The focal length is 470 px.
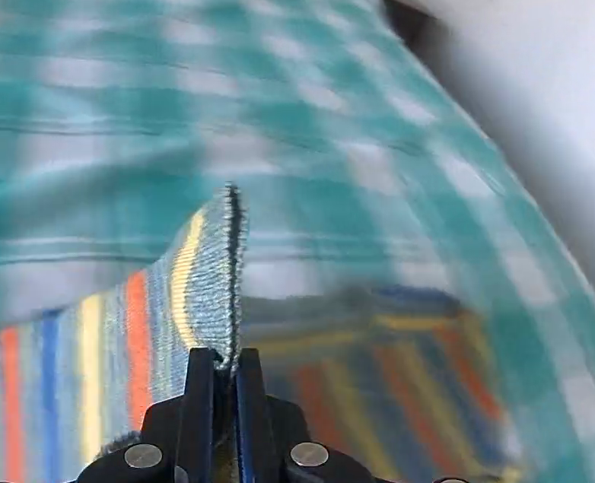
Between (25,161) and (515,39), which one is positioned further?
(515,39)

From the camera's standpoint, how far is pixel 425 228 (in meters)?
0.53

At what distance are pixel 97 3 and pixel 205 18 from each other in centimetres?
18.6

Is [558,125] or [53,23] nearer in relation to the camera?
[53,23]

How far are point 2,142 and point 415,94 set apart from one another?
2.189ft

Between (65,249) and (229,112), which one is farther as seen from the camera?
(229,112)

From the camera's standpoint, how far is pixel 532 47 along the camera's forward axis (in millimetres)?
1339

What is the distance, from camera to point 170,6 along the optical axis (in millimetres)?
717

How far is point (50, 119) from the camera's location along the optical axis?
0.41m

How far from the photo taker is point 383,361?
1.234 feet

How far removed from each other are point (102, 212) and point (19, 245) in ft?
0.25

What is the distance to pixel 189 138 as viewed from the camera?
45.6 cm

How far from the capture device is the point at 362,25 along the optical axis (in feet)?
3.23

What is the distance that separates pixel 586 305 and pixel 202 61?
63.6cm

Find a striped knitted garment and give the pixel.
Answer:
(74, 384)

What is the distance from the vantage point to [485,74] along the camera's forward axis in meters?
1.53

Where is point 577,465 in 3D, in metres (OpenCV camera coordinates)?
(0.311, 0.232, 0.397)

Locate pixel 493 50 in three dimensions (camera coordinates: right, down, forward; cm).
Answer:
(72.7, -67.1, 149.0)
